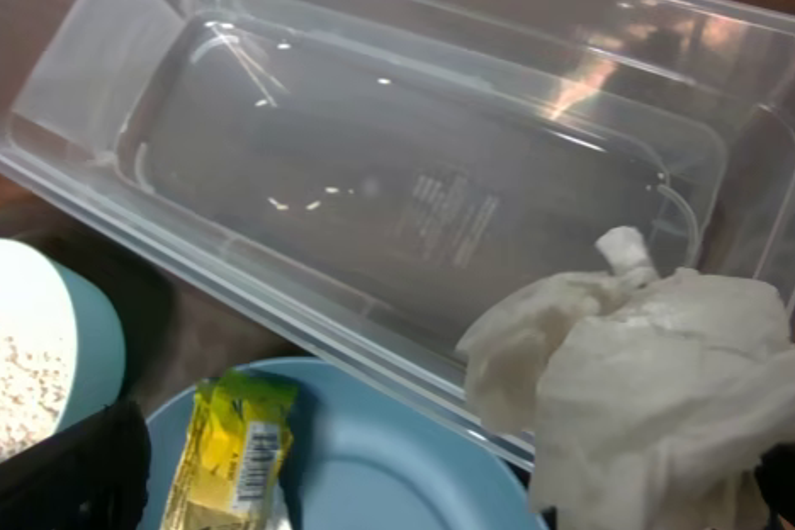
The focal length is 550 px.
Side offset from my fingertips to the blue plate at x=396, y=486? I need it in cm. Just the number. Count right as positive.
-0.5
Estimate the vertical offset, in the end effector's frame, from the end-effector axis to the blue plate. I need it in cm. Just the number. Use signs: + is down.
12.0
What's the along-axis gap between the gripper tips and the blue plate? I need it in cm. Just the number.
9.9
